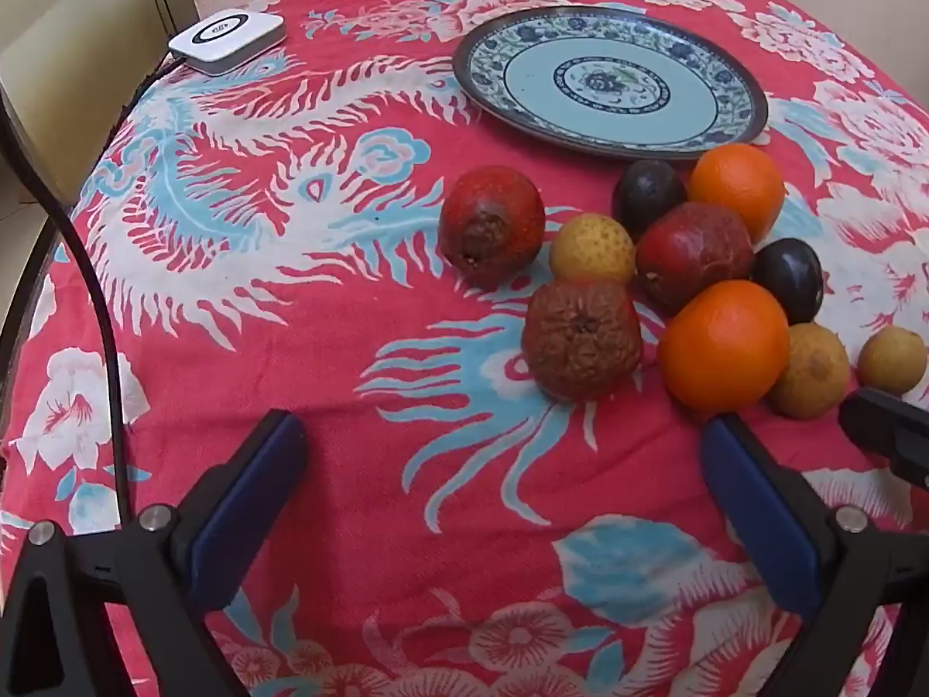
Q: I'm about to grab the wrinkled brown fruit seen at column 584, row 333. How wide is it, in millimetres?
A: Maybe 28mm.
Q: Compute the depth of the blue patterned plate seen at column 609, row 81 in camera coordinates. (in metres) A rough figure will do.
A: That's 0.21m.
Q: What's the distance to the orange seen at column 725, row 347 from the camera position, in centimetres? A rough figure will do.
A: 10cm, roughly.
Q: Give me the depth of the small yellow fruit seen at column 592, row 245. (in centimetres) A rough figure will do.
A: About 12cm from the camera.
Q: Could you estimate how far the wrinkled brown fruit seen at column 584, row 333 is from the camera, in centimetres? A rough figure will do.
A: It's about 10cm away.
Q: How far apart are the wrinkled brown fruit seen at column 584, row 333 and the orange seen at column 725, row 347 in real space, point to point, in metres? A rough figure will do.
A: Approximately 0.03m.
